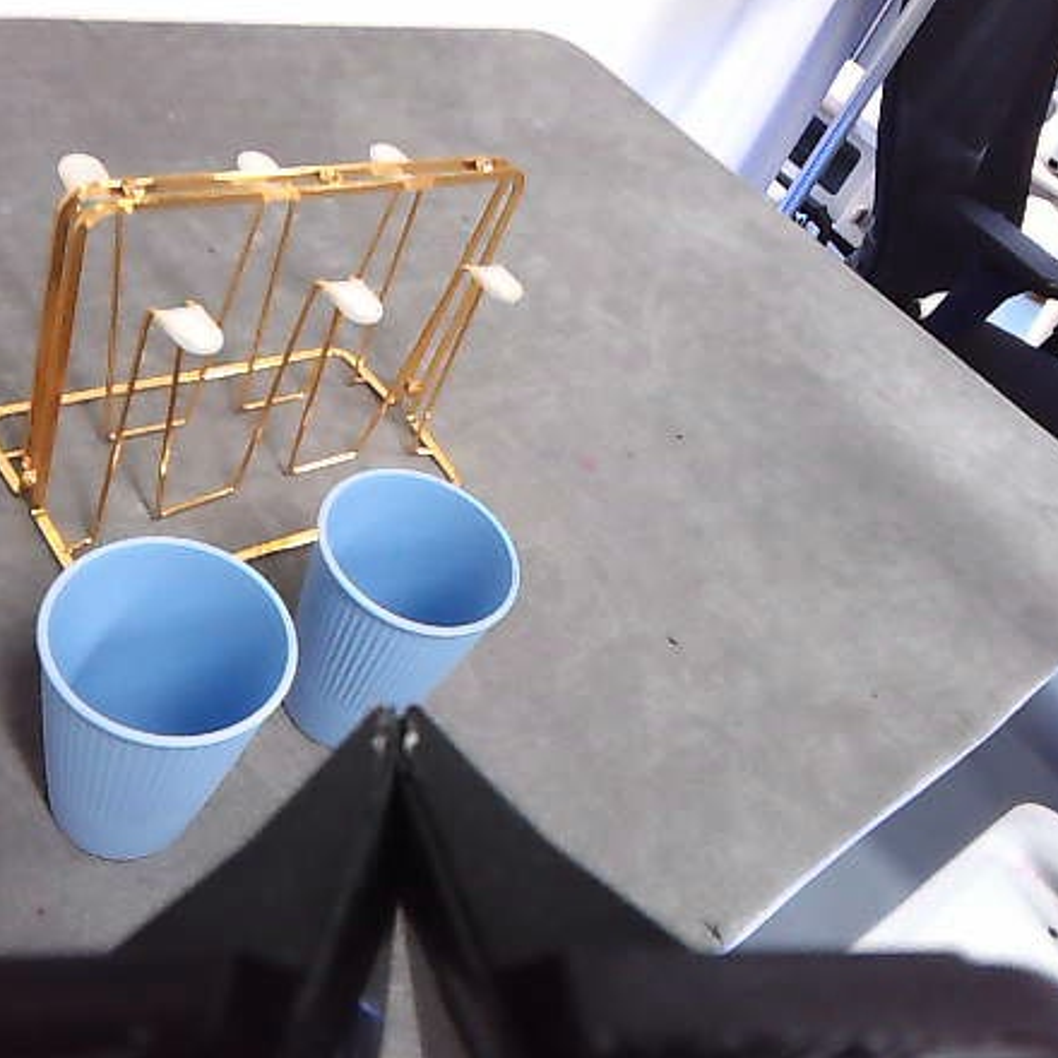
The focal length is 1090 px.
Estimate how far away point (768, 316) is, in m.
0.88
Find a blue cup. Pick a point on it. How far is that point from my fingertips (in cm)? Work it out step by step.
Where the fingertips would meet: pixel (394, 744), depth ≈ 13.3 cm
Blue cup: pixel (167, 643), depth ≈ 40.8 cm
Ahead = object depth − fingertip depth = 40.8 − 13.3 = 27.5 cm
Right of the fingertips ≈ -8.5 cm
Down from the fingertips ≈ 1.8 cm
Total distance = √(ahead² + right² + down²) = √(27.5² + (-8.5)² + 1.8²) = 28.8 cm
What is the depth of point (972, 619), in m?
0.69
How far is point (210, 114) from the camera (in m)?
0.81
